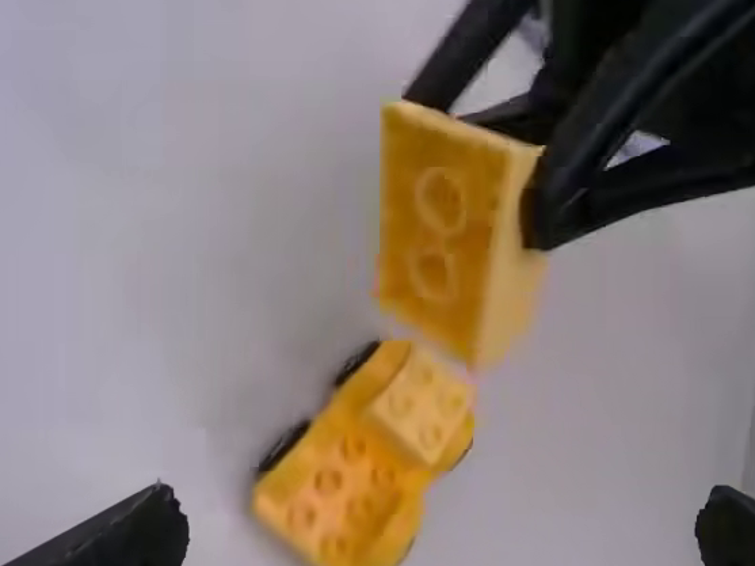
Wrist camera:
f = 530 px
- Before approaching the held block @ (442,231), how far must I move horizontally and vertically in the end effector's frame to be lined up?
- In the gripper's own frame, pointing the fingers straight at the held block @ (442,231) calls for a shift of 0.1 centimeters to the right and 4.4 centimeters up.
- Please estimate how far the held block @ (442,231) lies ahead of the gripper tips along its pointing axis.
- About 2.8 centimeters, forward only.
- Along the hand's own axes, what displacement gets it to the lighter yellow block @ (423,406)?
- Shift 0.5 centimeters to the left, 4.8 centimeters down and 10.3 centimeters forward.
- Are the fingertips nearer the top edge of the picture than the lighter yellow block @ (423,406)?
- No.
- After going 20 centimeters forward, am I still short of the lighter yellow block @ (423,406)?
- No.
